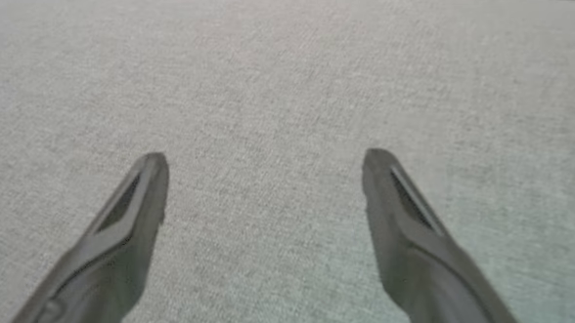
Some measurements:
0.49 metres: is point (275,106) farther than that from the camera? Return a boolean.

False

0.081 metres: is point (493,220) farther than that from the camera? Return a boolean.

True

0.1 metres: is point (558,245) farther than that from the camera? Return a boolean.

True

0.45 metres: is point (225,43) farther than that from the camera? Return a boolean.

False

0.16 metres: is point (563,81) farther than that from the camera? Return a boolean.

True

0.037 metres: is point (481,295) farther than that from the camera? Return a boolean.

True

